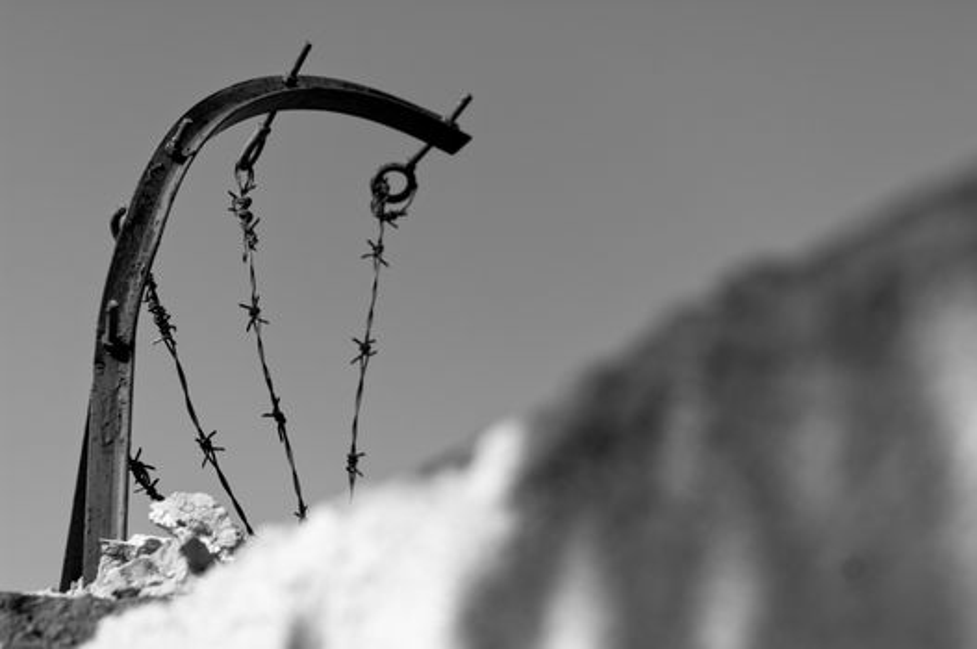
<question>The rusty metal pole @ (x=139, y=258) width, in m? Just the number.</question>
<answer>0.05</answer>
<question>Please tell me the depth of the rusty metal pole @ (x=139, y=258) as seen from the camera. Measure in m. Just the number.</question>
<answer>2.34</answer>
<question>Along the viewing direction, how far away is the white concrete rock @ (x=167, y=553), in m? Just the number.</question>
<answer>1.76</answer>
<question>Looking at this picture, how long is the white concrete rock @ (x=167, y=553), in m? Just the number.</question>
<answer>0.15</answer>
